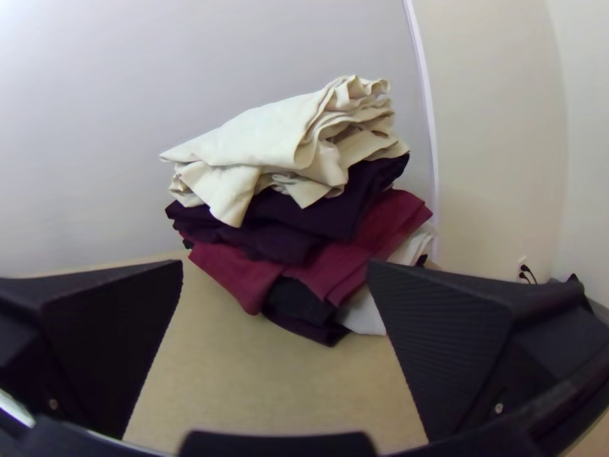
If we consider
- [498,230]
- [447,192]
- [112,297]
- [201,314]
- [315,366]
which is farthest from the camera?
[498,230]

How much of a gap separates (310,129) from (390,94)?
0.51m

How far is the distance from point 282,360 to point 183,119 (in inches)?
19.59

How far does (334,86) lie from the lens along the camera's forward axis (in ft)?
0.81

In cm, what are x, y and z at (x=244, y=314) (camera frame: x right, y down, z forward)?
(-6.9, 10.4, 33.3)

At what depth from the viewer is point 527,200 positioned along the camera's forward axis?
849mm

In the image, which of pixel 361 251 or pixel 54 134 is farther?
pixel 54 134

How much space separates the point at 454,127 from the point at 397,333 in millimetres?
758

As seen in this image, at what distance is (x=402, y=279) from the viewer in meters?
0.08

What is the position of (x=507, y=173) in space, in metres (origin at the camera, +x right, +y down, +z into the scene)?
(0.684, -0.159, 0.783)

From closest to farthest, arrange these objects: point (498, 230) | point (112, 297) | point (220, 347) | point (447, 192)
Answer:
point (112, 297) < point (220, 347) < point (447, 192) < point (498, 230)

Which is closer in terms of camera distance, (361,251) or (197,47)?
(361,251)

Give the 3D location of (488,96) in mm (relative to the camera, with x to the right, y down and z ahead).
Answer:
(561, -369, 672)

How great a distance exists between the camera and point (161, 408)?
0.20m

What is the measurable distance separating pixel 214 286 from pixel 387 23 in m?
0.70

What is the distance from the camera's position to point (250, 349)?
10.80 inches

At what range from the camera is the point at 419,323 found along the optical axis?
75 mm

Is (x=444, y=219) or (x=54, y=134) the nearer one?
(x=54, y=134)

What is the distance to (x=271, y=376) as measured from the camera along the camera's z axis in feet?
0.78

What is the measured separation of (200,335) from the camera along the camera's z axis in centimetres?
29.9

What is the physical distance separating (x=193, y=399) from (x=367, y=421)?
14.8 cm

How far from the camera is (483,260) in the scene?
2.887 feet

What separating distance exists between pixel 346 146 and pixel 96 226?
1.937ft
